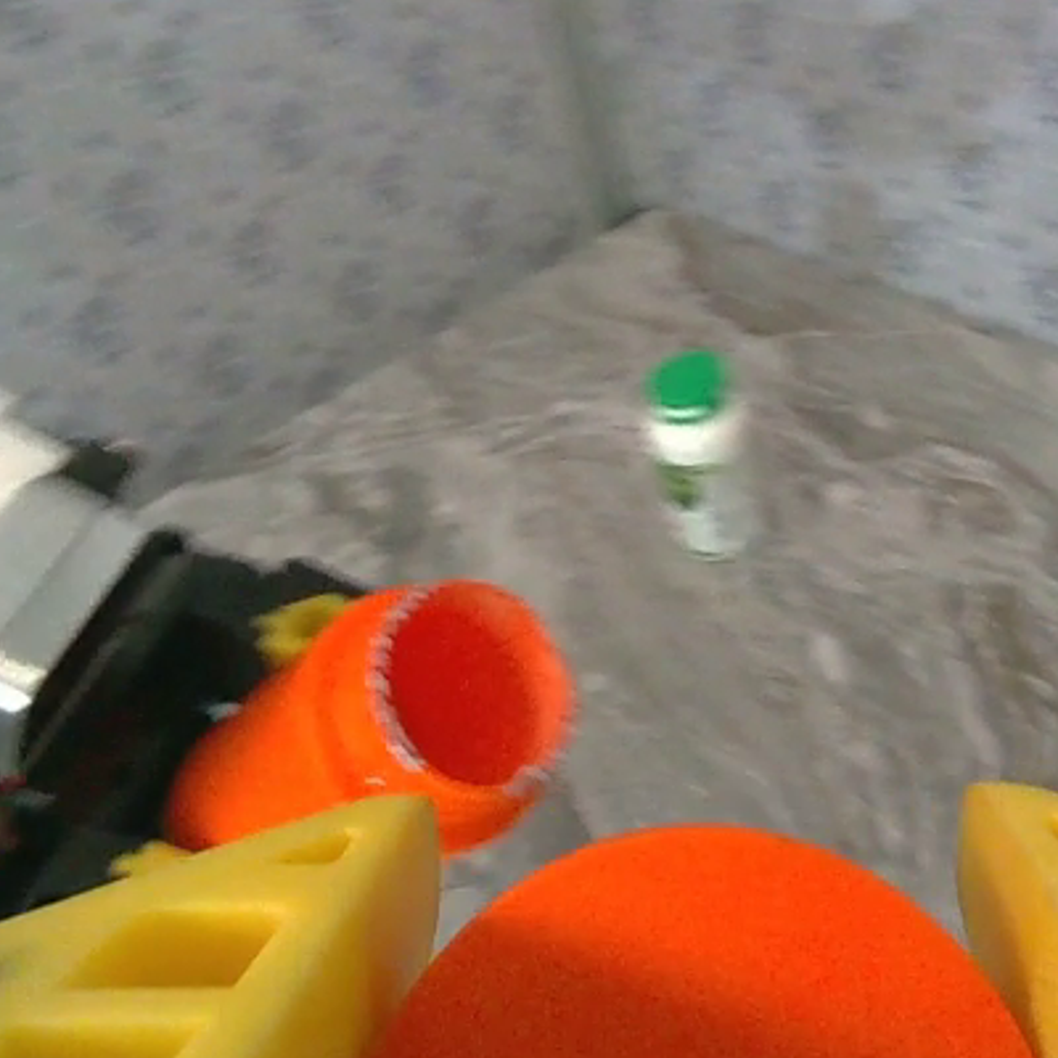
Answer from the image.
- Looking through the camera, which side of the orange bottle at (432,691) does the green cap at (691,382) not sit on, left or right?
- left
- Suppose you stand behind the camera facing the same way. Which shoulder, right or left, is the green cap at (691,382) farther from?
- left
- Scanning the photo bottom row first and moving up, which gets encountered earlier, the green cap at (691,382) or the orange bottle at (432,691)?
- the orange bottle
